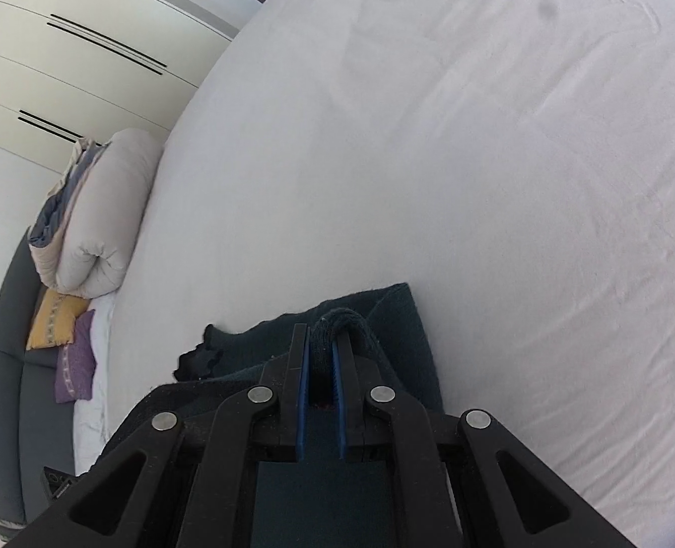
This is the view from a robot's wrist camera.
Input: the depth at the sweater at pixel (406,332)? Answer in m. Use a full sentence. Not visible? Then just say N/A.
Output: From the viewpoint of this photo, the sweater at pixel (406,332) is 0.161 meters away.
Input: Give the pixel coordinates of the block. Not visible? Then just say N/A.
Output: N/A
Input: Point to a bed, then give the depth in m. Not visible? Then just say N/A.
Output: (479,155), 0.159 meters
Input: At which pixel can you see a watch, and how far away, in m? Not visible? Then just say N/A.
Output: N/A
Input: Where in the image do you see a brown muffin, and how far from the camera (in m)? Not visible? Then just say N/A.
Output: N/A
